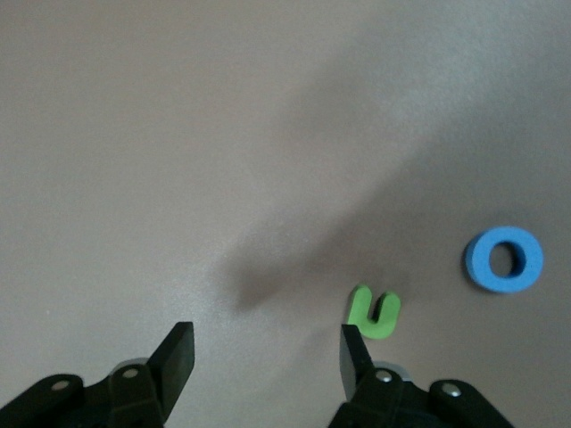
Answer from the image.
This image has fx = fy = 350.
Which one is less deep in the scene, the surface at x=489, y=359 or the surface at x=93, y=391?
the surface at x=93, y=391
